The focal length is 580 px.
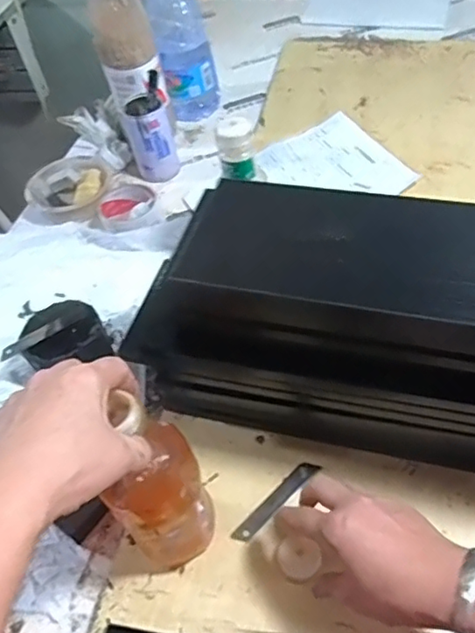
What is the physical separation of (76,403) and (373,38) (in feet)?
3.301

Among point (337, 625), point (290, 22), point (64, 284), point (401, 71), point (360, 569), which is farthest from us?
point (290, 22)

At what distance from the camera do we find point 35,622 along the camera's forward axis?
525mm

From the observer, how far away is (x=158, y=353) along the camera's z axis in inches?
20.21

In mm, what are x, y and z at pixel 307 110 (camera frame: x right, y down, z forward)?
(118, -347, 953)

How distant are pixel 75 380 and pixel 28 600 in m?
0.298

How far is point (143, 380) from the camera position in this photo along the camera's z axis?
649 mm

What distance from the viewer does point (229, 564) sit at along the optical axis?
52.1 cm

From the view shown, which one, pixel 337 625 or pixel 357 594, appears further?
pixel 337 625

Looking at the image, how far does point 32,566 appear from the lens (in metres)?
0.552

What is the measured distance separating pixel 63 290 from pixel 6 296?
0.073 m

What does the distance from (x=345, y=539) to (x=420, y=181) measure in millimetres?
554

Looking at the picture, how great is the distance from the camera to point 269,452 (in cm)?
58.1

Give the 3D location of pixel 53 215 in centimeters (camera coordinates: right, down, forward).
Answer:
(-26.8, -14.8, 84.8)

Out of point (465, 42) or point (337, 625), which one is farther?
point (465, 42)

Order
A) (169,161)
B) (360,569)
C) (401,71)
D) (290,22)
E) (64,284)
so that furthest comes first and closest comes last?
1. (290,22)
2. (401,71)
3. (169,161)
4. (64,284)
5. (360,569)

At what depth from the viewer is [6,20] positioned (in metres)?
1.374

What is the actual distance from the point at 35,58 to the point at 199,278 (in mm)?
1307

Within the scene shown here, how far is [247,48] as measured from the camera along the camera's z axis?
111.9cm

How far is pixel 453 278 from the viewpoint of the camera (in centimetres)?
39.4

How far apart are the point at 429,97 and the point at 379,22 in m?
0.287

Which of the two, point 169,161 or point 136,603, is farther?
point 169,161

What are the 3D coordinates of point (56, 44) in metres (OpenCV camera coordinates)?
(-0.473, -0.712, 1.492)
